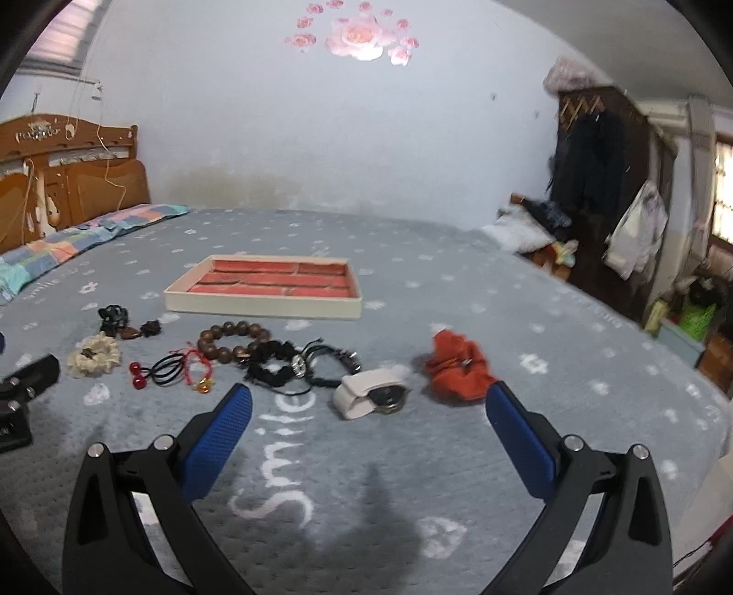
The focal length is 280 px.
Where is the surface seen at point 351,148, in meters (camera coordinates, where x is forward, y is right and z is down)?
(1.534, -0.096, -0.919)

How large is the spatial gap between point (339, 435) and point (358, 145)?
168.0 cm

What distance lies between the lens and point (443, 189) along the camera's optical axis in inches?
67.40

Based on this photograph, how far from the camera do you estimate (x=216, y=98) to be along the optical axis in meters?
1.237

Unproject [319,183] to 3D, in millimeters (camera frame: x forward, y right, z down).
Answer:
(1596, -288, -714)

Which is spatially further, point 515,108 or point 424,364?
point 515,108

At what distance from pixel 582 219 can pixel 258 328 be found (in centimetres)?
209.7

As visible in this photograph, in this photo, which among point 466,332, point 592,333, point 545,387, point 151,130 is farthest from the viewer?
point 151,130

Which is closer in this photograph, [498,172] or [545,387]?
[545,387]

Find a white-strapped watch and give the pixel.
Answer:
(367, 394)

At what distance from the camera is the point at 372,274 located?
65.9cm

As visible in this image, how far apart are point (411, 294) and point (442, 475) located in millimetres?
403

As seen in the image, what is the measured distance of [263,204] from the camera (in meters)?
1.597

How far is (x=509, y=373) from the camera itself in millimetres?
329

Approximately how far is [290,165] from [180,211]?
0.704 meters

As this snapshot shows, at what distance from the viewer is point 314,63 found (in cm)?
125.3

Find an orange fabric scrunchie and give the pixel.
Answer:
(458, 364)

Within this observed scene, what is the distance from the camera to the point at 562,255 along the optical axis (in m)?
1.471

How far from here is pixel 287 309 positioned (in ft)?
1.363
